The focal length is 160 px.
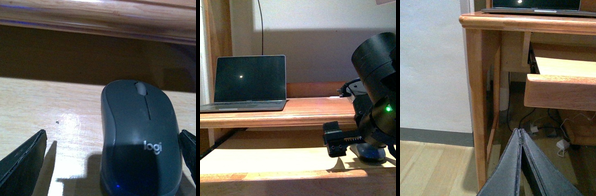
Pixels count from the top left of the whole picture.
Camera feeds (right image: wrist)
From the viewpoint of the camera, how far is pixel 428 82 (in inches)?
30.52

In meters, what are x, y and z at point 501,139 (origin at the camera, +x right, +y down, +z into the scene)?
(0.020, 0.263, 1.030)

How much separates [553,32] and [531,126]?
0.87 metres

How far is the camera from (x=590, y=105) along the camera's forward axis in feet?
0.78

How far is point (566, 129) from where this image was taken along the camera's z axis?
1051mm

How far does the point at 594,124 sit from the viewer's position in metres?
1.04

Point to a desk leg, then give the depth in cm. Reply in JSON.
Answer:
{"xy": [480, 102], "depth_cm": 47.2}

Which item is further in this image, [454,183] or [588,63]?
[454,183]

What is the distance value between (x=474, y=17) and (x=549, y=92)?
227 mm

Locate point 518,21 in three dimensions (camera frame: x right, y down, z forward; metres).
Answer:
(0.041, -0.155, 0.330)

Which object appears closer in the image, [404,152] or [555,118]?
[404,152]

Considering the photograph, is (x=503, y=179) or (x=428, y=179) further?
(x=428, y=179)

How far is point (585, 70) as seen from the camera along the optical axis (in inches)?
12.19

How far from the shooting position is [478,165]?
0.62m

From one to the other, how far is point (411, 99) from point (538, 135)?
0.78 meters

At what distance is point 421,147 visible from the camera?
38.33 inches

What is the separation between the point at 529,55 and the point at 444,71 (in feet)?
1.56

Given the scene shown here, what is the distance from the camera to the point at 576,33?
33.6 centimetres
